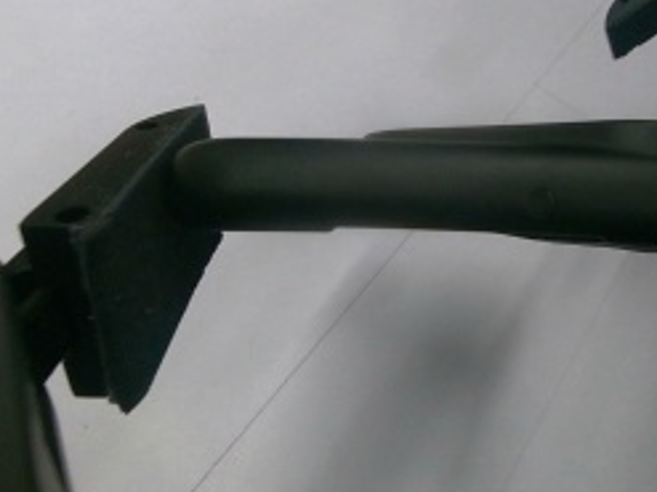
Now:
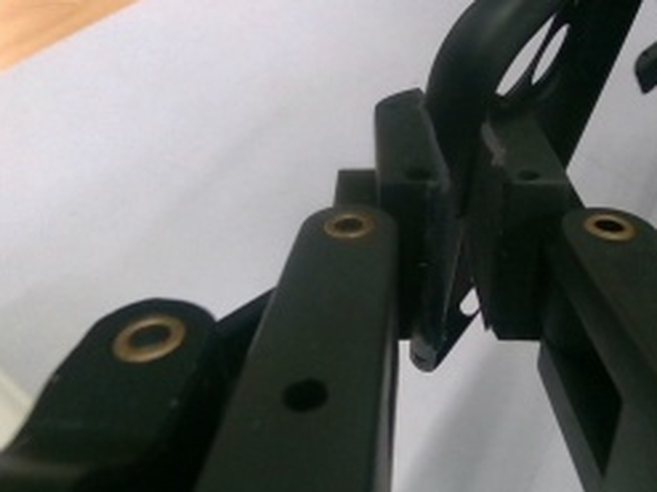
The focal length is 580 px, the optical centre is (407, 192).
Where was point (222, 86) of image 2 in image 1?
[148, 11]
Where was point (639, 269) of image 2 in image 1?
on the gripper
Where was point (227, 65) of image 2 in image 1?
out of view
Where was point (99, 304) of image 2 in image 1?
out of view
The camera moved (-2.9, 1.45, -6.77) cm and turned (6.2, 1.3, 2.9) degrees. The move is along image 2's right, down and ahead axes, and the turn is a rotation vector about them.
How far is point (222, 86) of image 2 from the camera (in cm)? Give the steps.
In image 1: (148, 11)
Lens distortion: small
Without the rotation = (148, 11) rotated by (-6.2, -1.3, -2.9) degrees = (132, 90)
Disparity in x = 132 - 222 = -90 px
Pixels from centre = 132 - 407 = -275 px
Depth = (focal length * move right - pixels from centre * move ahead) / disparity = (580 * (-2.9) - (-275) * (-6.77)) / (-90) = (-1682 - 1861.75) / (-90) = -3543.75 / (-90) = 39.4 cm
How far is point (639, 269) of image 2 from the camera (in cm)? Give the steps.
In image 1: it moves with the camera, so can't triangulate
Estimated depth ≈ 7.1 cm
